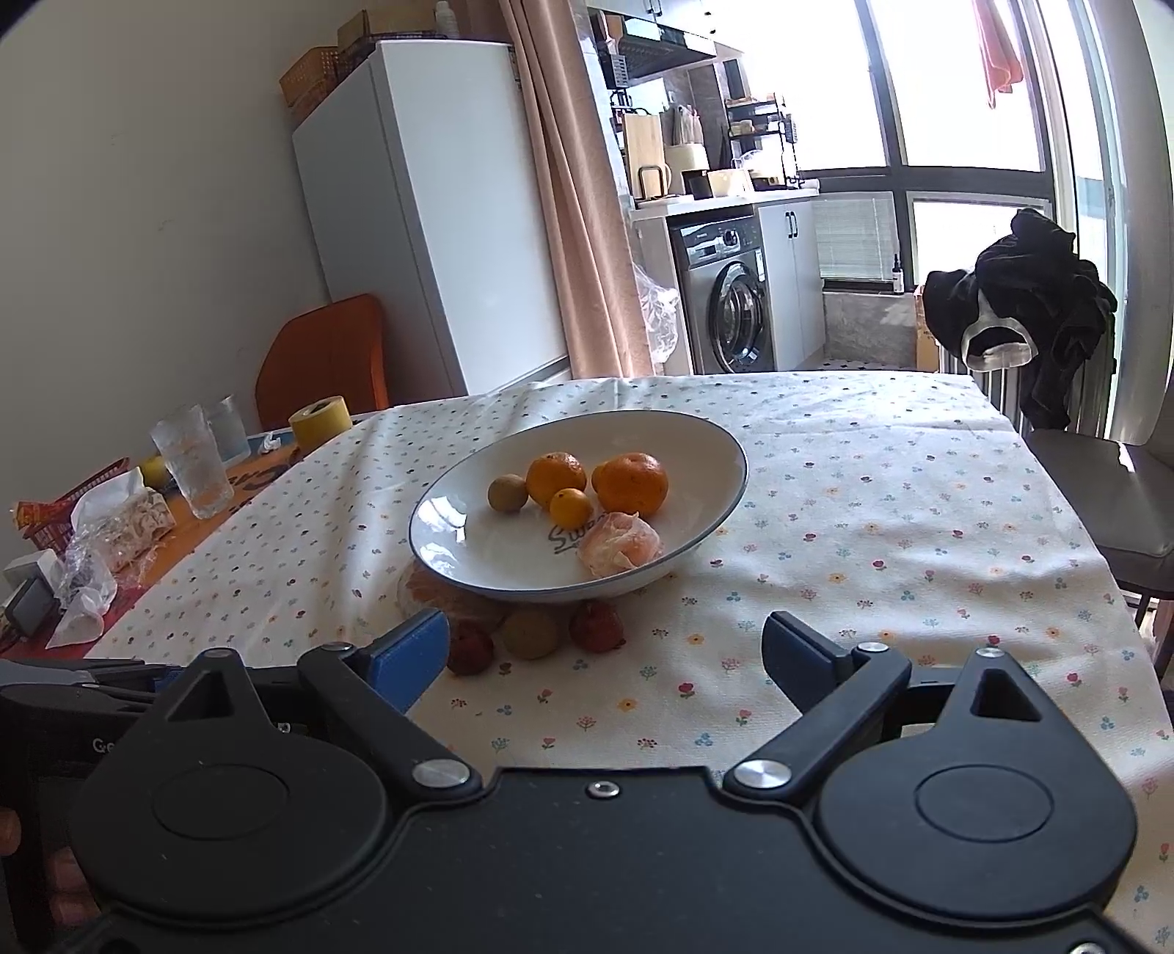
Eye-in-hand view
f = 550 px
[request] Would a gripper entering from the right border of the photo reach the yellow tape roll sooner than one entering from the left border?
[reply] no
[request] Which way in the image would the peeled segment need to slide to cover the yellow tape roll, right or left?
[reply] left
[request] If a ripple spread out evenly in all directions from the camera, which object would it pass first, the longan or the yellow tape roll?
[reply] the longan
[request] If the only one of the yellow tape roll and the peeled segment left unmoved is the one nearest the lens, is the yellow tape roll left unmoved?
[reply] no
